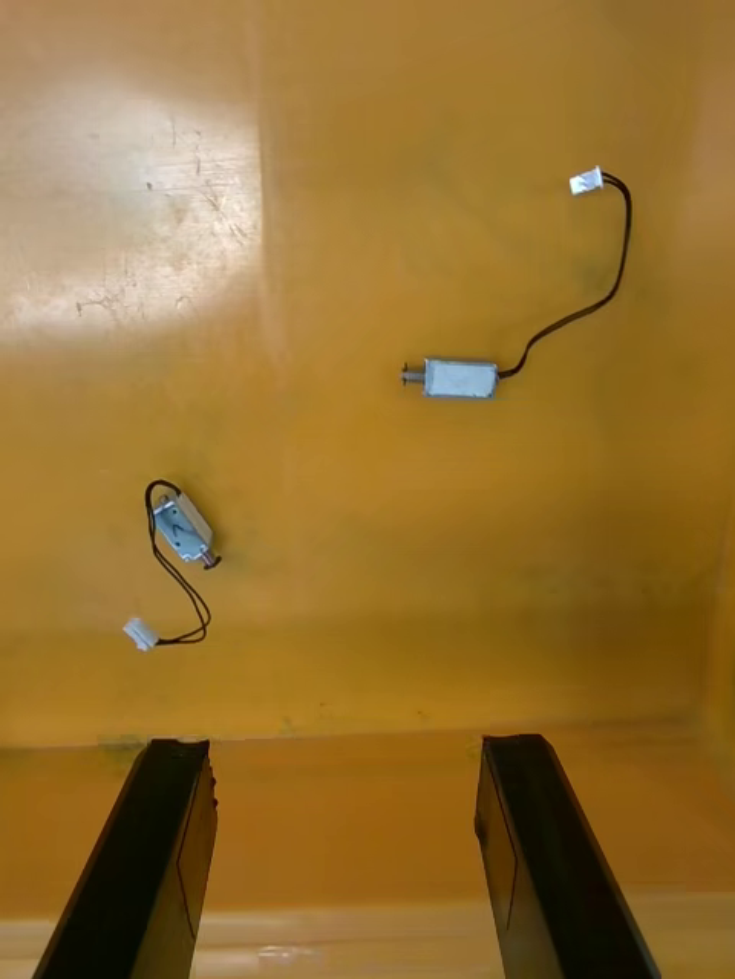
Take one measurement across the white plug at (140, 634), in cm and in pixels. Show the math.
Physical size ≈ 1.3 cm
Endpoints: (128, 622), (152, 646)
Size in the image = sqrt((152 - 128)^2 + (646 - 622)^2) = 34 px
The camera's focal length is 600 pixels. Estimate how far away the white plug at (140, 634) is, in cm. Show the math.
Depth = focal length * physical size / size in the image = 600 * 1.3 / 34 = 22.9 cm
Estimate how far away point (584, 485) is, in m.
0.203
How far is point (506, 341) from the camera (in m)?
0.187
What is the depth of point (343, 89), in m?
0.165
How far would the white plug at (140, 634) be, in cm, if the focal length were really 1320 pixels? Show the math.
Depth = focal length * physical size / size in the image = 1320 * 1.3 / 34 = 50.5 cm
